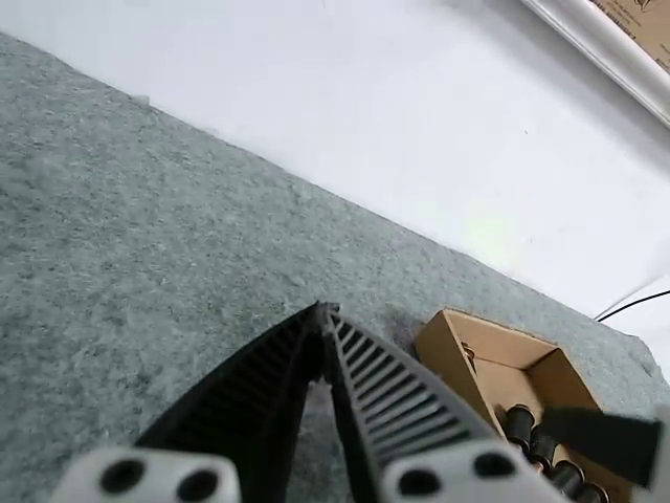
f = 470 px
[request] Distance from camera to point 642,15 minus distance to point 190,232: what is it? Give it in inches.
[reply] 3 inches
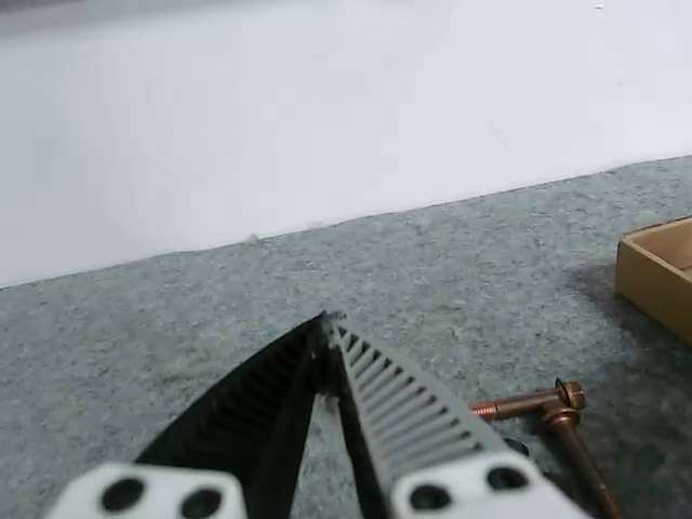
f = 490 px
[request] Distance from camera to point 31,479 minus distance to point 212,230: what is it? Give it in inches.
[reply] -8 inches
